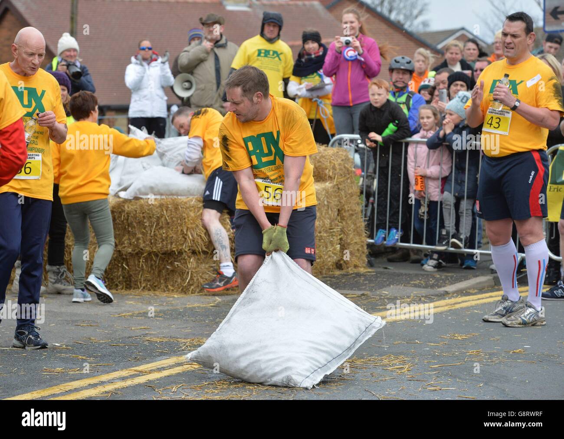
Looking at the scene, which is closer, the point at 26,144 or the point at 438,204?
the point at 26,144

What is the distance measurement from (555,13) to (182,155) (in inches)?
192

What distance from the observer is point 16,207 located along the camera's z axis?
5910mm

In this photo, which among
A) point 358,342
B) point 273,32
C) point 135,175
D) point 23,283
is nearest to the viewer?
point 358,342

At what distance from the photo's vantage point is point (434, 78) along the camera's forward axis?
12312mm

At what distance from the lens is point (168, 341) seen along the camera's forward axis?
258 inches

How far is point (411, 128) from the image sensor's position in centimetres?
1128

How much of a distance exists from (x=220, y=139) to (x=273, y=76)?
6.71 m

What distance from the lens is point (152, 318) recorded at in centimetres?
762

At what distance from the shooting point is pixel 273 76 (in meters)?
12.3

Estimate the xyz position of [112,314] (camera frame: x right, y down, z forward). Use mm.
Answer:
(-1557, 873, 7855)

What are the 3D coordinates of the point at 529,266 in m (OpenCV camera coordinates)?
(2.09, 0.39, 7.25)

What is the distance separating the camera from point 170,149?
10.3m

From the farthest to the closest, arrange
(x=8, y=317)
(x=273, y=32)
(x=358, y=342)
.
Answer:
(x=273, y=32), (x=8, y=317), (x=358, y=342)

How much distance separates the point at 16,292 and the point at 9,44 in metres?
34.4

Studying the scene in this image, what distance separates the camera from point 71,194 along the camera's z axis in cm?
849

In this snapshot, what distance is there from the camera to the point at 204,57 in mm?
12773

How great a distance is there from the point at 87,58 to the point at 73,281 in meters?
30.0

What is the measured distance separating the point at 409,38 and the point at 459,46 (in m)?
46.9

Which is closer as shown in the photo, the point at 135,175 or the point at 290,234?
the point at 290,234

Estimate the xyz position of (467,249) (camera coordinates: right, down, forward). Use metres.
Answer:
(2.22, 0.36, 10.25)

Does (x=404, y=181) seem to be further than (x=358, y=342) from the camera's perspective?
Yes
